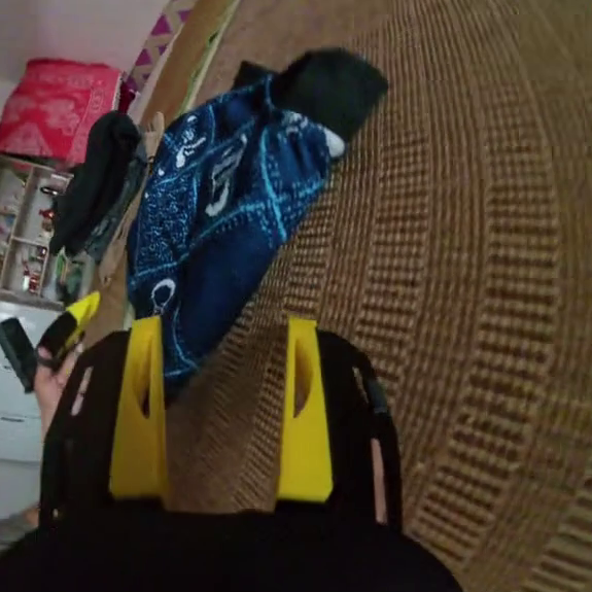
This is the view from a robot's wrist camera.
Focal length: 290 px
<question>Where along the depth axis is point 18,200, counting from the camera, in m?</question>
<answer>1.91 m</answer>
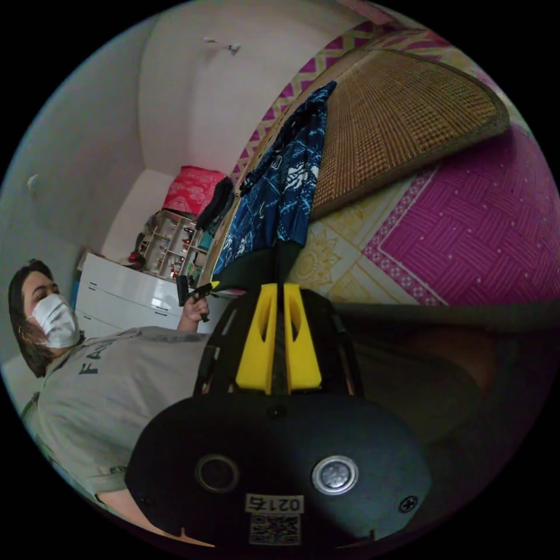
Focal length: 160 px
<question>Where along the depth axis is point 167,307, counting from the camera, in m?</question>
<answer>2.41 m</answer>
